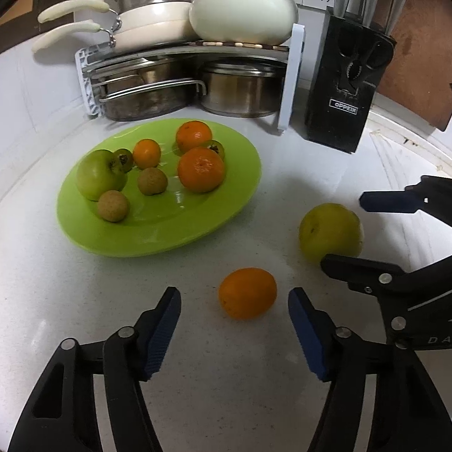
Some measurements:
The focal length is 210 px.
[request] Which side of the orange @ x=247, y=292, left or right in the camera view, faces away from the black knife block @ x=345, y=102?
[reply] Left.
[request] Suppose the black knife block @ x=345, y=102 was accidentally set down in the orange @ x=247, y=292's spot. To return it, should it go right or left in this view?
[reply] Right.
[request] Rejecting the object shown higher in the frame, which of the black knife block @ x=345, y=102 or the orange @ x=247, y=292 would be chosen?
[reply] The orange.
